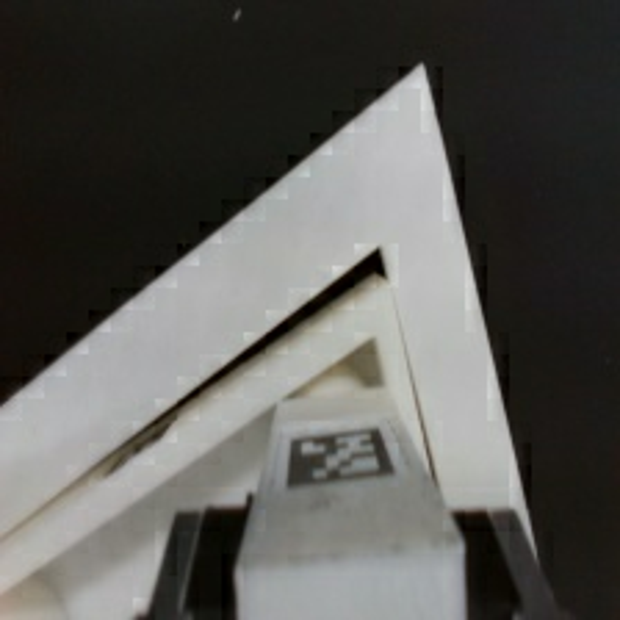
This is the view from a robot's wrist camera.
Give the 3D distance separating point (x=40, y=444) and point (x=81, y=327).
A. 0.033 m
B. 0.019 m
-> A
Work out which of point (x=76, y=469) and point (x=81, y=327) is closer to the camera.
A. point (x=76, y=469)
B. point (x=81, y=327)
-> A
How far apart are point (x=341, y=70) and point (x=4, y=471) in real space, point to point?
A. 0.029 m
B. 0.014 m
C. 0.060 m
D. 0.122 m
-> D
